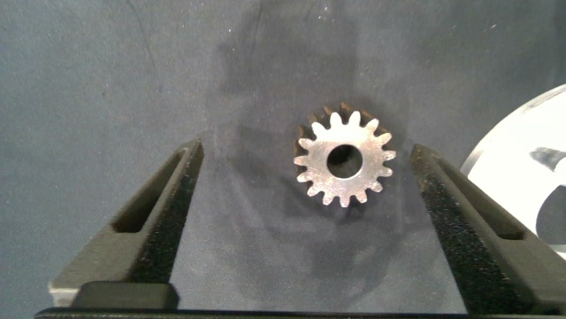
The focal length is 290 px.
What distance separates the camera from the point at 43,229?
0.523 ft

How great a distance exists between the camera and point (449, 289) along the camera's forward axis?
0.572 ft

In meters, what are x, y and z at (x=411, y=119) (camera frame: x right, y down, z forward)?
(0.062, -0.019, 0.138)

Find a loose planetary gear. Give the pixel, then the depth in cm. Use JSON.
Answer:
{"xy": [344, 159], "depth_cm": 12.9}

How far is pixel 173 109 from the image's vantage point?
13.7cm

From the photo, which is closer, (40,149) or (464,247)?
(464,247)

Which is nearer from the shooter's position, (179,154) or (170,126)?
(179,154)

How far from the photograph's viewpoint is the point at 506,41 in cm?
12.7

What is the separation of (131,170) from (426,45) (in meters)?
0.15

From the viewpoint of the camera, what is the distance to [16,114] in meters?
0.14

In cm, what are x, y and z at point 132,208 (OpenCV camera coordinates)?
(-4.5, 1.5, 8.5)

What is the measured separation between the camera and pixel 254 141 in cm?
14.2

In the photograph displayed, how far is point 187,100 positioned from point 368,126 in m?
0.08

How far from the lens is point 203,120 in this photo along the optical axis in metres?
0.14

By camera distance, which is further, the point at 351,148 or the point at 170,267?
the point at 351,148

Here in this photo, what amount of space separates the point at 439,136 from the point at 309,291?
115mm

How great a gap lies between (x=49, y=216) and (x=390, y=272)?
0.20 metres

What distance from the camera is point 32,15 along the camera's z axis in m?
0.12
